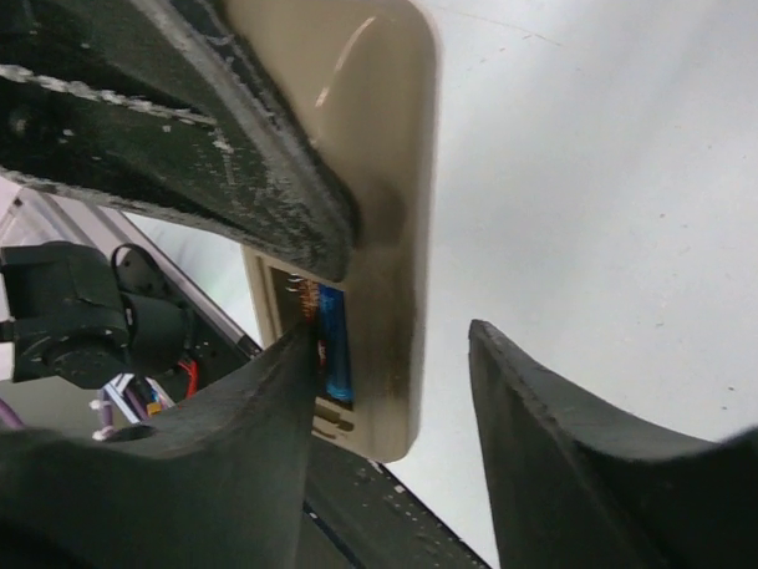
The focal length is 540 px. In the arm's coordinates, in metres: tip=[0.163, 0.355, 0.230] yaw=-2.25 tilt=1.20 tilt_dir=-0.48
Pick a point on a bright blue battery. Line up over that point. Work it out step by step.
Bright blue battery: pixel (332, 345)
Where the gripper would land: (393, 333)
Offset right in the image ≈ -0.007 m
Offset up in the image ≈ -0.006 m
Image right, in the arm's axes = (cos(yaw), sin(yaw)) = (cos(-2.25), sin(-2.25)) = (-0.628, -0.778)
Image up, in the arm's axes = (-sin(yaw), cos(yaw)) = (0.778, -0.628)
Move = offset right × image right + offset up × image up = -0.007 × (-0.628, -0.778) + (-0.006) × (0.778, -0.628) = (0.000, 0.009) m
Goal = tip + move = (0.163, 0.355) + (0.000, 0.009) = (0.163, 0.364) m
Length of the move = √(0.000² + 0.009²) = 0.009 m
Lined up to begin with (within 0.02 m)? 0.009 < 0.02, so yes
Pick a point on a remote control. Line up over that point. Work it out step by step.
Remote control: pixel (392, 158)
Where the gripper would land: (393, 333)
Offset right in the image ≈ 0.026 m
Offset up in the image ≈ 0.024 m
Image right, in the arm's axes = (cos(yaw), sin(yaw)) = (cos(-2.25), sin(-2.25)) = (-0.628, -0.778)
Image up, in the arm's axes = (-sin(yaw), cos(yaw)) = (0.778, -0.628)
Move = offset right × image right + offset up × image up = 0.026 × (-0.628, -0.778) + 0.024 × (0.778, -0.628) = (0.002, -0.035) m
Goal = tip + move = (0.163, 0.355) + (0.002, -0.035) = (0.165, 0.320) m
Length of the move = √(0.002² + (-0.035)²) = 0.035 m
Lined up to begin with (within 0.02 m)? 0.035 ≥ 0.02, so no
